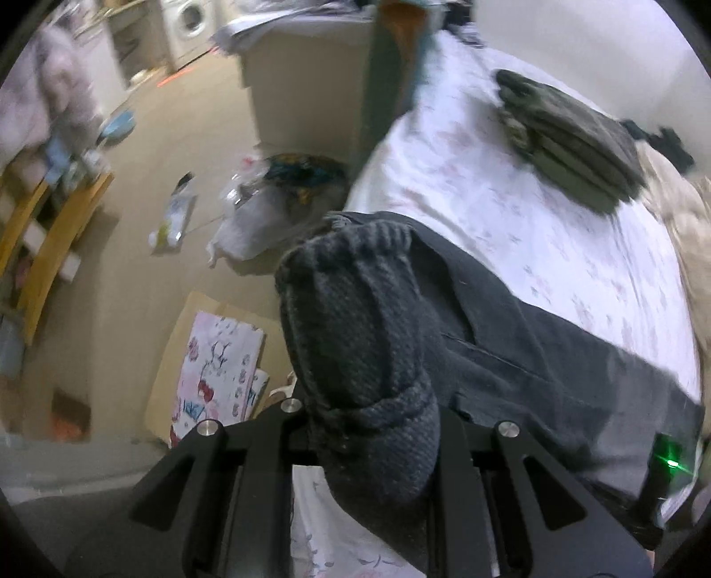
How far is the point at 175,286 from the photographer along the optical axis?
0.677m

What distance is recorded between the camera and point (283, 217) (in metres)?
0.706

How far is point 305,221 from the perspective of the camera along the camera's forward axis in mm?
733

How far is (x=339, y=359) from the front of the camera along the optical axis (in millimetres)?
62

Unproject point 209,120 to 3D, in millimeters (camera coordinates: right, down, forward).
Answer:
(-715, -800, 1008)

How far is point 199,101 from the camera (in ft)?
3.592

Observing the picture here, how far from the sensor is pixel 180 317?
0.529m

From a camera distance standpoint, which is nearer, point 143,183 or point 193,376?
point 193,376

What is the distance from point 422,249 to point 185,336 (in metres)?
0.528

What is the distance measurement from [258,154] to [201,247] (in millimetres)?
343

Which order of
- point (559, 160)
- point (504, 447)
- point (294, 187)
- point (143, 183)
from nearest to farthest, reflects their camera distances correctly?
point (504, 447), point (559, 160), point (294, 187), point (143, 183)

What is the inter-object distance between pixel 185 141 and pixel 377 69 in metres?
1.099

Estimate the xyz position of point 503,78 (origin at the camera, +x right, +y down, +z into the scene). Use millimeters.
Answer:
(272, -384, 344)

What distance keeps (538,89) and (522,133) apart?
8.9cm

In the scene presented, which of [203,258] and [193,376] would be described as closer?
[193,376]

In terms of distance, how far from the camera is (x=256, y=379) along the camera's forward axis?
1.603ft

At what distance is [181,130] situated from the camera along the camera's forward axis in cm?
97.8

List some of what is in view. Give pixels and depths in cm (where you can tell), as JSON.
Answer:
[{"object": "cream blanket", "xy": [685, 214]}, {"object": "flat printed box", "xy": [213, 369], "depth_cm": 48.3}, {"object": "tan floor", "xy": [133, 249], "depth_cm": 71.2}, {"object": "bed", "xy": [533, 222], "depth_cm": 31.8}, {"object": "pants", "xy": [511, 338]}, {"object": "plastic bag", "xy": [267, 209], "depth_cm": 68.7}]
